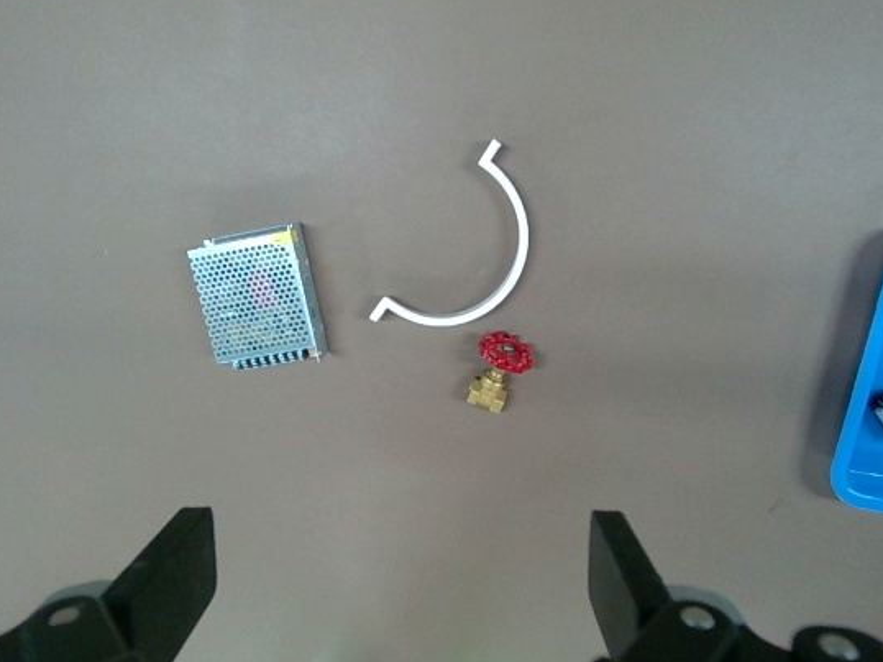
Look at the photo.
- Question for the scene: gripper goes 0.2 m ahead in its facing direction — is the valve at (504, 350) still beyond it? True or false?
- True.
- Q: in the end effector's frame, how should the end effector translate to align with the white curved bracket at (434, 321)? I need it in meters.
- 0.002 m to the right and 0.010 m up.
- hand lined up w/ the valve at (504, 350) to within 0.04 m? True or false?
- False.
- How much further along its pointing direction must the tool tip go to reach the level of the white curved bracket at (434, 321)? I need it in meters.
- Approximately 0.426 m.
